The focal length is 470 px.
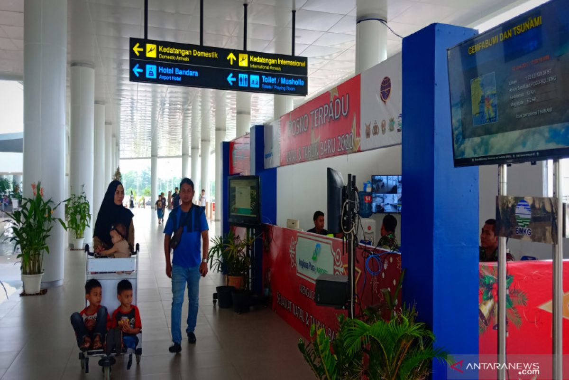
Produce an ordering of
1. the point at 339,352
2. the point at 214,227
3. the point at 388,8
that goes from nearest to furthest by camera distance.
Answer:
the point at 339,352
the point at 388,8
the point at 214,227

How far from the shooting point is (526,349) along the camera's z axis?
3.20 metres

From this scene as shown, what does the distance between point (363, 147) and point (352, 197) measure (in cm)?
74

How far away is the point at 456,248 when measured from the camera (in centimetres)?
285

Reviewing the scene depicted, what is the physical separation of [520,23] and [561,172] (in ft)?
2.17

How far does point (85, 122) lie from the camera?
38.7 feet

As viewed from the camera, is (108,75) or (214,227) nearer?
(108,75)

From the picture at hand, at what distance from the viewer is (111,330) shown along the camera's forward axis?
3.71m

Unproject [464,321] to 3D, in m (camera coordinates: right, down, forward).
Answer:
(1.10, 0.80, 2.87)

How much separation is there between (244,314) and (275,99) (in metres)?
8.10

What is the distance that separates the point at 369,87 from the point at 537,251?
3.52 m

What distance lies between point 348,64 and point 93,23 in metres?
5.71

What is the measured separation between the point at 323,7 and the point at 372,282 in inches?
215

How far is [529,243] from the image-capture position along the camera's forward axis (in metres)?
5.93

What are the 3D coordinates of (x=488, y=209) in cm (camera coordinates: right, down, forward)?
(282, 27, 650)

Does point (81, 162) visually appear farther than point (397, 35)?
Yes

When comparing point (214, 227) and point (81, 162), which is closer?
point (81, 162)

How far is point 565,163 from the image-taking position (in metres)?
6.02

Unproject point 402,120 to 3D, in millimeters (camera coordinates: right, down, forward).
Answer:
(789, -460, 3135)

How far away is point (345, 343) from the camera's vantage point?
2.62 m

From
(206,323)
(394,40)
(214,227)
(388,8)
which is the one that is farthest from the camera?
(214,227)

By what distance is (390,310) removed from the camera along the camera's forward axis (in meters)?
2.98

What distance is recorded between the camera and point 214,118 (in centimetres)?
1892
